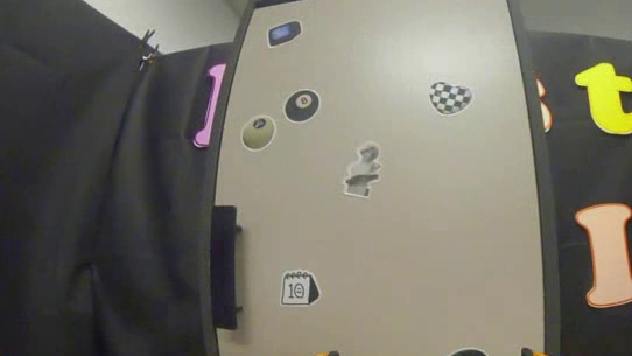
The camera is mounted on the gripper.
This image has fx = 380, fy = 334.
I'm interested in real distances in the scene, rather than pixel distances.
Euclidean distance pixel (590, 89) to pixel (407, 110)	87.4 cm
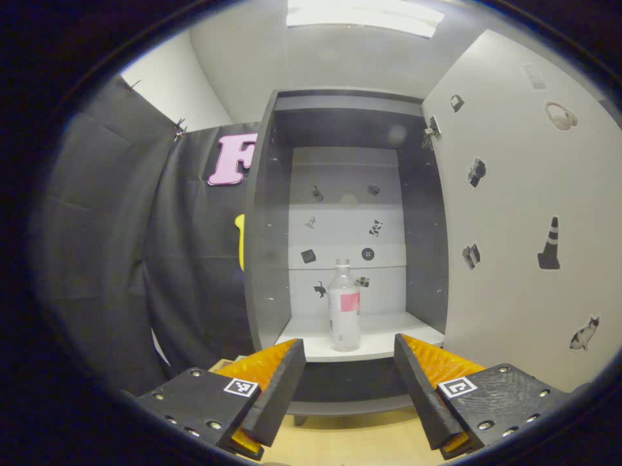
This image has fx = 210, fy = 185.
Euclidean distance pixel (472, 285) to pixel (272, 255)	40.5 cm
